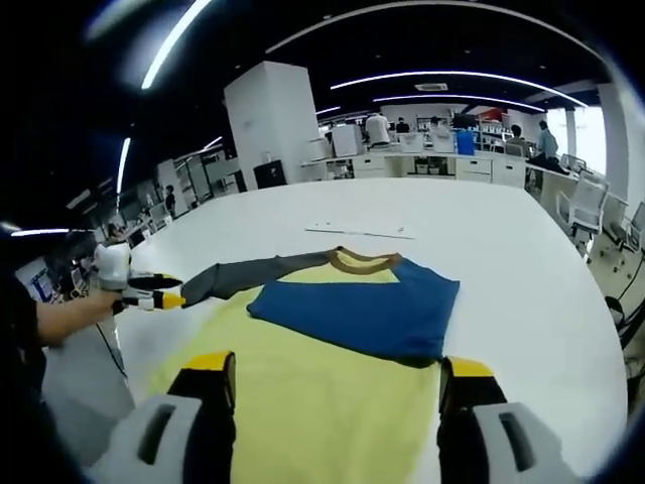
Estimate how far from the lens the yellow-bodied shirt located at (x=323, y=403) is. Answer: 17.9 centimetres
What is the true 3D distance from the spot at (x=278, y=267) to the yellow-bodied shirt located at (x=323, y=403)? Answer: 28.8 centimetres
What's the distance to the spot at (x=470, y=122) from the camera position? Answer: 370.1 centimetres
